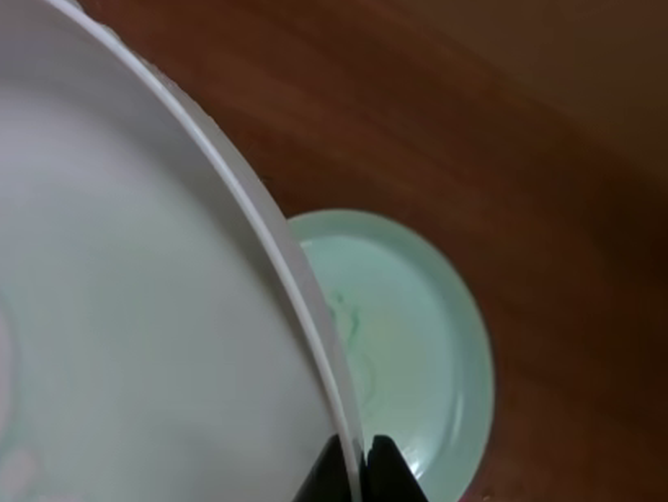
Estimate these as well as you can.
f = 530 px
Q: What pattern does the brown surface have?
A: Wood grain
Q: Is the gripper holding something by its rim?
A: Yes, the gripper is at the rim of a large white object.
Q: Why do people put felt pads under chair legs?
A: Felt pads keep the chair legs from scratching the floor.
Q: What's the camera's distance to the white plate near <54, 300>? (in centimetres)
A: 12.5 cm
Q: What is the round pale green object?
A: A plate
Q: Give an estimate of the distance between pixel <139, 94> and the white plate near <54, 300>. (in centimetres)
A: 5.7 cm
Q: Measure the straight-line distance from pixel <92, 94> to pixel <600, 389>. (in centimetres)
A: 42.9 cm
